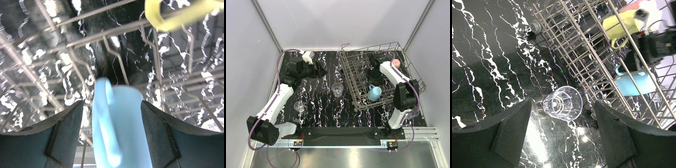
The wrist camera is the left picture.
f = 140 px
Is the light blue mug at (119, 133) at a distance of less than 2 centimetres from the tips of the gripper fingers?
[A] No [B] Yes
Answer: [A] No
